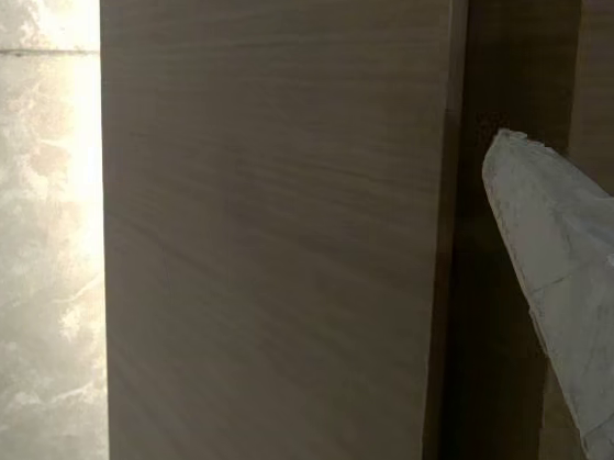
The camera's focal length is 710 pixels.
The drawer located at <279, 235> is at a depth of 24.2 centimeters.
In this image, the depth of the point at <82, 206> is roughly 60.6 centimeters.
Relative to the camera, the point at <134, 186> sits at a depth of 35.4 centimeters.
